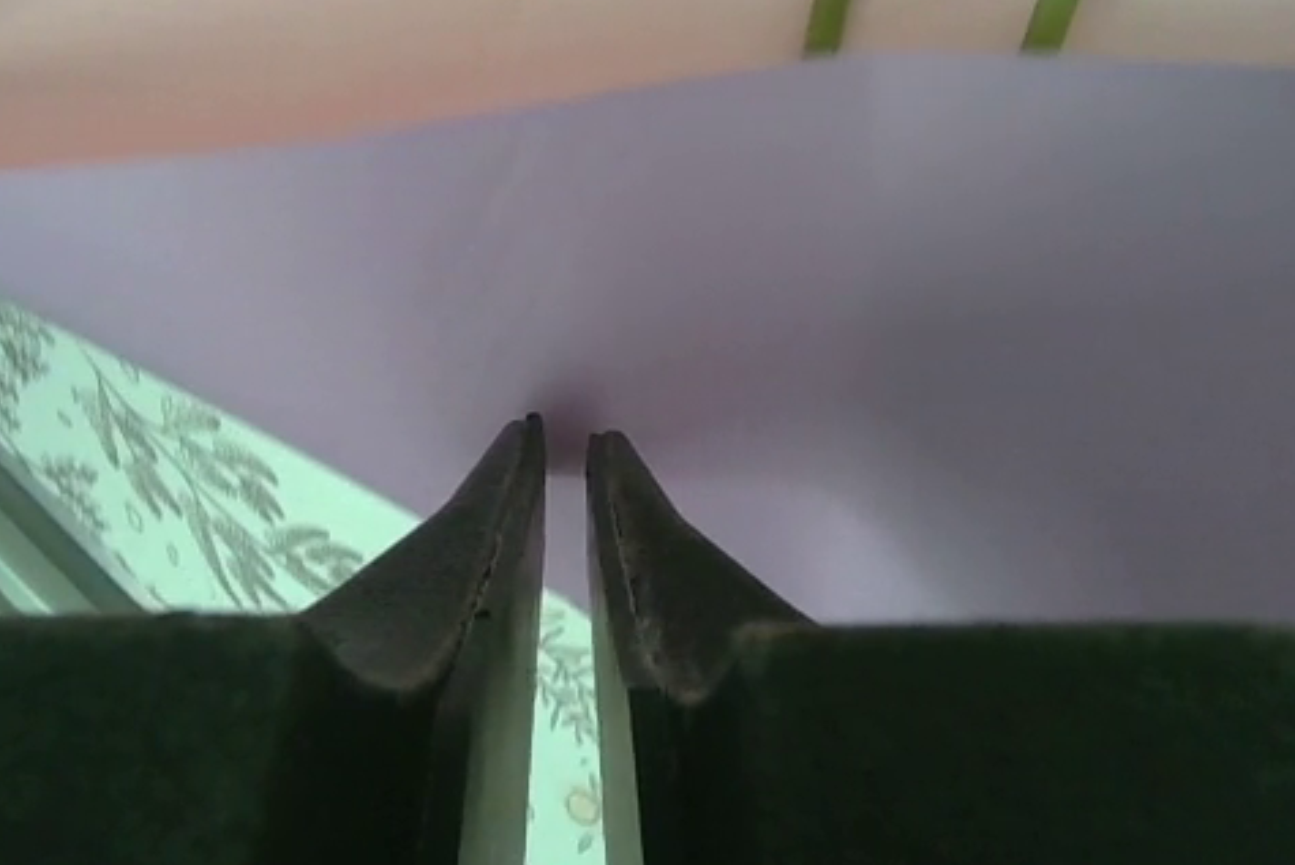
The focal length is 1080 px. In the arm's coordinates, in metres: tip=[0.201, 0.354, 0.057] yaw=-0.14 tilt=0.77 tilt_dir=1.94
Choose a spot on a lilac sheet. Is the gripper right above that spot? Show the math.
Lilac sheet: pixel (971, 336)
Spot straight below the gripper: (657, 385)
Offset right in the image ~ 0.049 m
Offset up in the image ~ 0.013 m
Image right, in the arm's axes = (cos(yaw), sin(yaw)) = (cos(-0.14), sin(-0.14)) = (0.990, -0.140)
Image up, in the arm's axes = (-sin(yaw), cos(yaw)) = (0.140, 0.990)
Move = offset right * image right + offset up * image up = 0.049 * (0.990, -0.140) + 0.013 * (0.140, 0.990) = (0.050, 0.006) m
Target = tip + move = (0.201, 0.354) + (0.050, 0.006) = (0.251, 0.360) m
Length of the move = sqrt(0.050**2 + 0.006**2) = 0.050 m
Lined up (within 0.02 m)? 0.050 >= 0.02, so no
